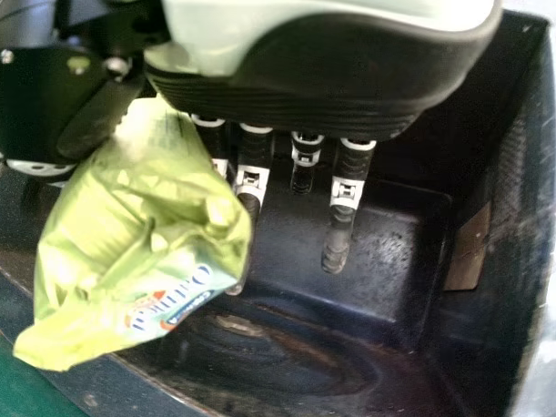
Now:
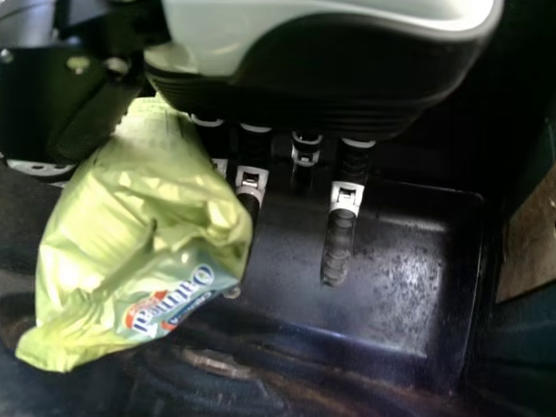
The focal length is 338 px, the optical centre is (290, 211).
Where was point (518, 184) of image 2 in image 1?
[468, 202]
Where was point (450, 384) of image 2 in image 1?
[412, 345]
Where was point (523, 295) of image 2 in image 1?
[456, 291]
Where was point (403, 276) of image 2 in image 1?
[380, 256]
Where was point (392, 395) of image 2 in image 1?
[364, 351]
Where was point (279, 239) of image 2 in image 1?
[282, 220]
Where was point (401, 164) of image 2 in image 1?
[384, 168]
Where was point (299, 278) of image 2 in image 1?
[297, 253]
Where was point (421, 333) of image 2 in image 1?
[392, 303]
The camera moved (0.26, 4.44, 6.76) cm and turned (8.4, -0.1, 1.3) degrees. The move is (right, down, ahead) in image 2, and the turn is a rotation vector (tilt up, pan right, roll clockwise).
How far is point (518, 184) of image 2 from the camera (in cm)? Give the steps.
Match in image 1: (468, 202)
Lens distortion: too large to triangulate
Depth by eye ~ 18.7 cm
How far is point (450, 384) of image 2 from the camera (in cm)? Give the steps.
Match in image 1: (412, 345)
Lens distortion: too large to triangulate
Depth by eye ~ 23.4 cm
